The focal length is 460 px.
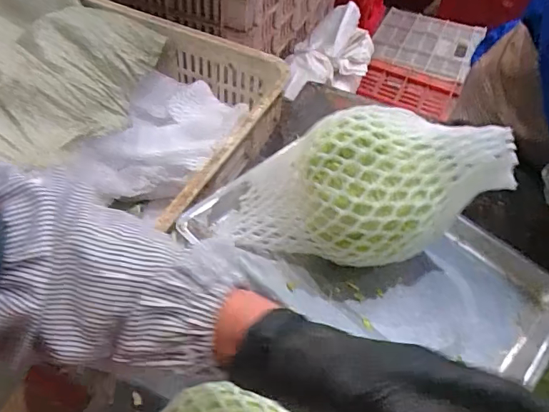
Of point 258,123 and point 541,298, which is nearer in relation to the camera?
point 541,298

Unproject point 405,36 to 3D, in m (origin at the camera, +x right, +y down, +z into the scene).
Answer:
(0.415, -0.536, 1.462)

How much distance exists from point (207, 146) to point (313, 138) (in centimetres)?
31.9

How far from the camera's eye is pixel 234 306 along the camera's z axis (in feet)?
0.846

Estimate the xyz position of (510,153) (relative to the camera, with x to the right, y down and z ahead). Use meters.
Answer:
(0.187, -0.042, 0.367)

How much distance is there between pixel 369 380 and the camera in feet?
0.716

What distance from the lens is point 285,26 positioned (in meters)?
1.012

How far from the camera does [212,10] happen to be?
0.852 m

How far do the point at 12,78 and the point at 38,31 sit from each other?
0.493 ft

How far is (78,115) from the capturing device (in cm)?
64.7

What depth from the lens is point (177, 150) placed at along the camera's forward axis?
0.733 metres

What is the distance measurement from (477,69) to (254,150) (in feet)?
1.300

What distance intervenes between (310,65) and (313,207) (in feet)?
2.262

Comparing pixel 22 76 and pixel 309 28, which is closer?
pixel 22 76

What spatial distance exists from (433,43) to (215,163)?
1137mm

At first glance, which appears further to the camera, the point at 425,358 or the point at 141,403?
the point at 141,403

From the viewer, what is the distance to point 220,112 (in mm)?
732

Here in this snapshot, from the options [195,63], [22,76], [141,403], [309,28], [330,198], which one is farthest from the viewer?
[309,28]

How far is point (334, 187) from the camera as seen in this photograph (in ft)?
1.296

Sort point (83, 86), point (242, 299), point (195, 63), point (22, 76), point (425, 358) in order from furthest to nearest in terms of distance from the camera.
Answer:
1. point (195, 63)
2. point (83, 86)
3. point (22, 76)
4. point (242, 299)
5. point (425, 358)

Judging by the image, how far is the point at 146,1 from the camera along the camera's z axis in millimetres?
877

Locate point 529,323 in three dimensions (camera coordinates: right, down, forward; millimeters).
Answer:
(247, 113, 452)

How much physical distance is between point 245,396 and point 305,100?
54.6cm
